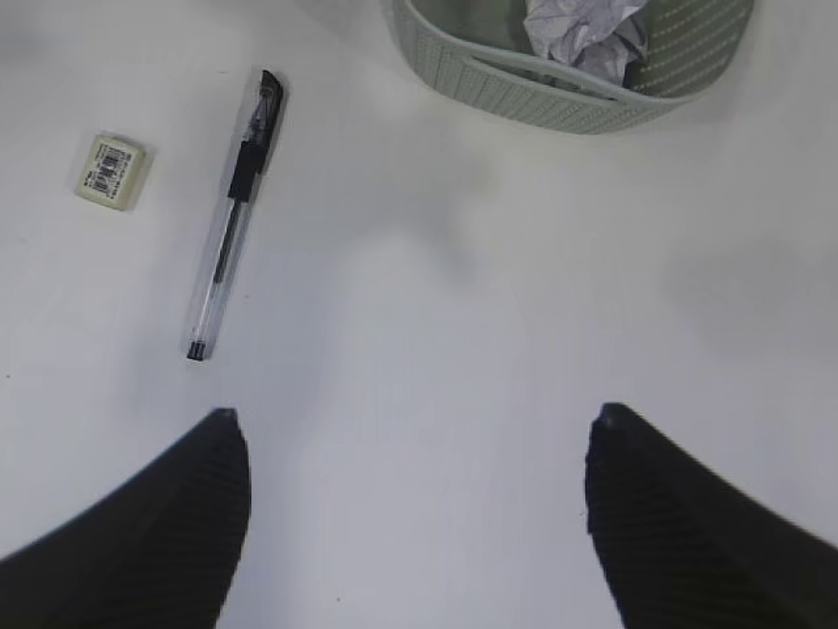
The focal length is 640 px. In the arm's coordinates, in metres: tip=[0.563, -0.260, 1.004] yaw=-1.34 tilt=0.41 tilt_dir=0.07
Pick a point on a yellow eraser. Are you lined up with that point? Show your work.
Yellow eraser: pixel (109, 172)
Going straight down, the gripper lands at: (378, 330)
Gap right in the picture ≈ -0.129 m
Gap up in the picture ≈ 0.080 m
Picture right, in the arm's axes = (cos(yaw), sin(yaw)) = (cos(-1.34), sin(-1.34)) = (0.229, -0.973)
Picture up, in the arm's axes = (-sin(yaw), cos(yaw)) = (0.973, 0.229)
Move = gap right × picture right + gap up × picture up = -0.129 × (0.229, -0.973) + 0.080 × (0.973, 0.229) = (0.048, 0.144) m
Goal = tip + move = (0.563, -0.260) + (0.048, 0.144) = (0.611, -0.116) m
Length of the move = √(0.048² + 0.144²) = 0.152 m
Lined up (within 0.02 m)? 0.152 ≥ 0.02, so no
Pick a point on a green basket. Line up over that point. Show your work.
Green basket: pixel (550, 98)
Going straight down, the gripper lands at: (378, 330)
Gap right in the picture ≈ 0.073 m
Gap up in the picture ≈ 0.105 m
Picture right, in the arm's axes = (cos(yaw), sin(yaw)) = (cos(-1.34), sin(-1.34)) = (0.229, -0.973)
Picture up, in the arm's axes = (-sin(yaw), cos(yaw)) = (0.973, 0.229)
Move = gap right × picture right + gap up × picture up = 0.073 × (0.229, -0.973) + 0.105 × (0.973, 0.229) = (0.119, -0.047) m
Goal = tip + move = (0.563, -0.260) + (0.119, -0.047) = (0.682, -0.307) m
Length of the move = √(0.119² + (-0.047)²) = 0.128 m
Lined up before moving (within 0.02 m)? 0.128 ≥ 0.02, so no
